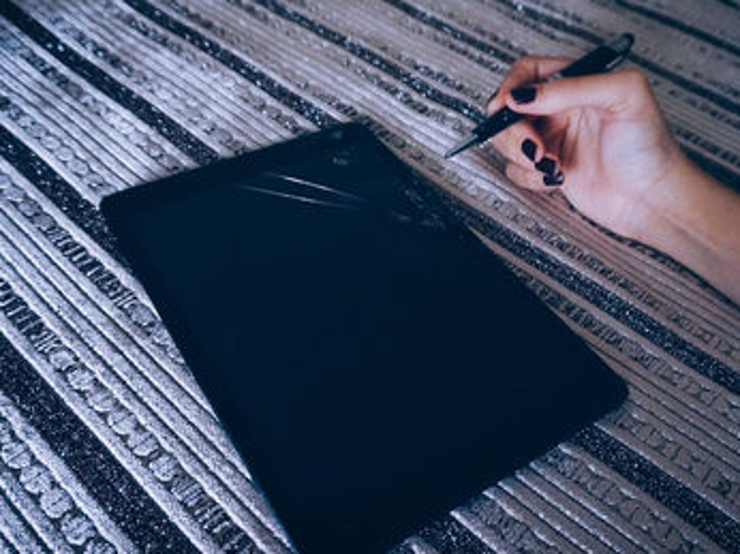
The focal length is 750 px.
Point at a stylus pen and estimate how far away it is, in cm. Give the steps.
Position in the image: (574, 69)
Edges: (445, 157), (634, 37)
Size in the image = √((634 − 445)² + (157 − 37)²) = 224 px
True size ≈ 13.8 cm
Distance from the camera = focal length × true size / size in the image = 750 × 13.8 / 224 = 46.2 cm
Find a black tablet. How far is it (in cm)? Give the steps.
Position in the image: (353, 339)
Edges: (161, 180), (516, 467)
Size in the image = √((516 − 161)² + (467 − 180)²) = 457 px
True size ≈ 19.9 cm
Distance from the camera = focal length × true size / size in the image = 750 × 19.9 / 457 = 32.7 cm
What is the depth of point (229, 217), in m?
0.360
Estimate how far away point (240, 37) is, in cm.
47.3
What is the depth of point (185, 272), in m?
0.339
